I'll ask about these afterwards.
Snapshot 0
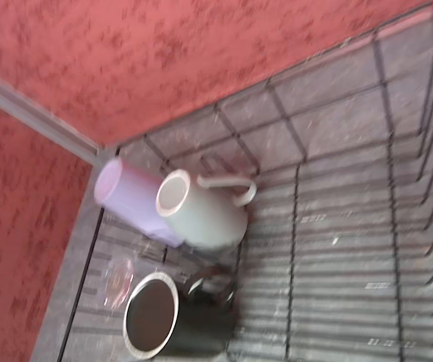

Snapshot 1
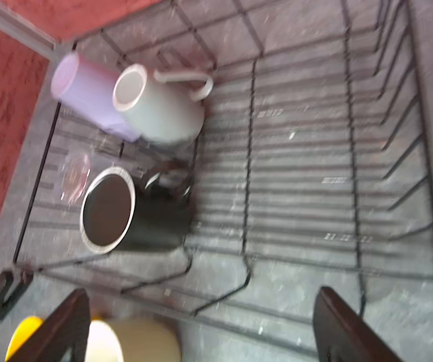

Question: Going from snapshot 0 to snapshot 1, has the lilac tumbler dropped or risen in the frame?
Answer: Risen.

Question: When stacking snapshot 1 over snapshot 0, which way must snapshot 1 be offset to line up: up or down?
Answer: Down.

